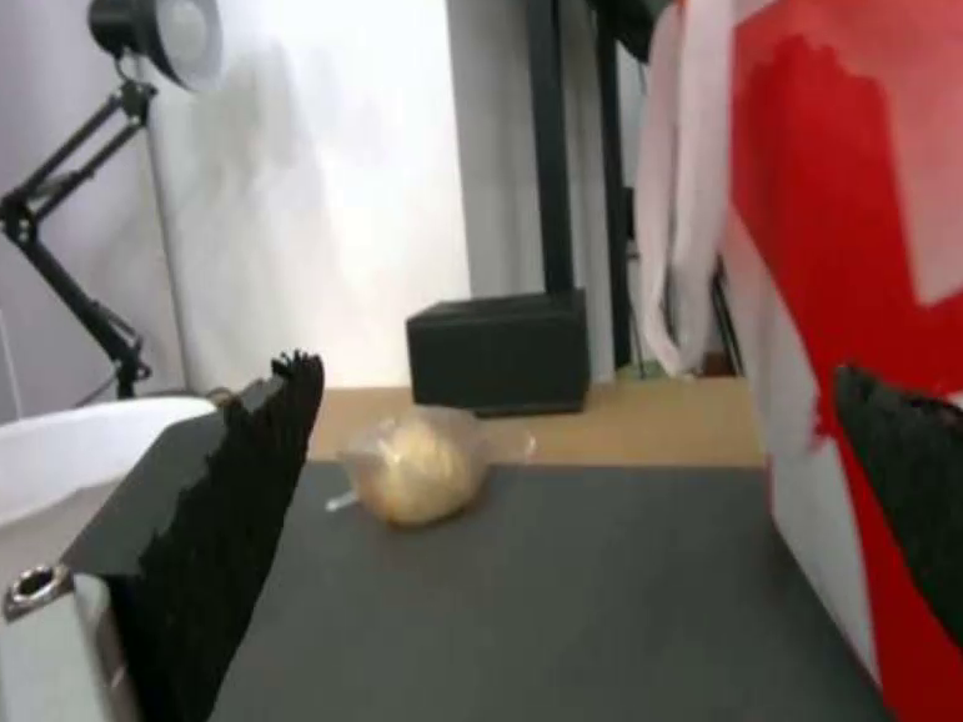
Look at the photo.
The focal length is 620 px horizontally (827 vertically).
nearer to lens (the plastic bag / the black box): plastic bag
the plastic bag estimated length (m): 0.112
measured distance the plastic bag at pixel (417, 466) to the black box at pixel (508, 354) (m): 0.250
